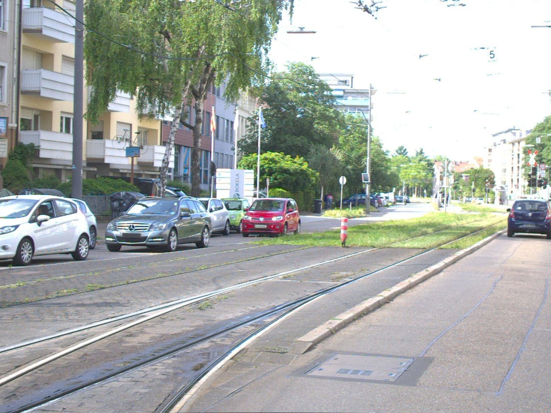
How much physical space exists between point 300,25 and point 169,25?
824 centimetres

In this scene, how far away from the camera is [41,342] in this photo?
11.4 m

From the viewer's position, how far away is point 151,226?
3025 centimetres

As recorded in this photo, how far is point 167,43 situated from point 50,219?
21.0 meters

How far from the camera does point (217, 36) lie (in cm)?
4213

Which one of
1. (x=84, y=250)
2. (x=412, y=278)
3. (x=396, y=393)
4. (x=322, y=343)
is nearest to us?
(x=396, y=393)

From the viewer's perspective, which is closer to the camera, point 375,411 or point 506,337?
point 375,411

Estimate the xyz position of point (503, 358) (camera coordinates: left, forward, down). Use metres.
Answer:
(-2.21, 11.48, 1.46)

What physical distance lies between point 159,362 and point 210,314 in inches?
157

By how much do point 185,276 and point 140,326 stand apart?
24.9 ft

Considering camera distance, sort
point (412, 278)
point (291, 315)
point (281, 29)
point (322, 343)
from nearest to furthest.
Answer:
1. point (322, 343)
2. point (291, 315)
3. point (412, 278)
4. point (281, 29)

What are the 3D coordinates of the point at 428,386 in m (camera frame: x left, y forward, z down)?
(-1.24, 9.56, 1.44)

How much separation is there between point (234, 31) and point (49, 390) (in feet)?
108

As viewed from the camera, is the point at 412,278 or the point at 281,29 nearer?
the point at 412,278

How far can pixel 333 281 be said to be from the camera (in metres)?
19.9

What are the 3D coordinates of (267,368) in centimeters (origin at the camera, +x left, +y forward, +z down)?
(7, 1025, 139)

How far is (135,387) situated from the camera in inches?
351

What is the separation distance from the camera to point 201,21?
1656 inches

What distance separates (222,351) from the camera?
11167mm

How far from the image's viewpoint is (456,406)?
28.6ft

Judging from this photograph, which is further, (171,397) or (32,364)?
(32,364)

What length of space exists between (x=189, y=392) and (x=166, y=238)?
70.1 feet

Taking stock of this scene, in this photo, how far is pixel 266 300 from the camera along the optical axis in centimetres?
1606
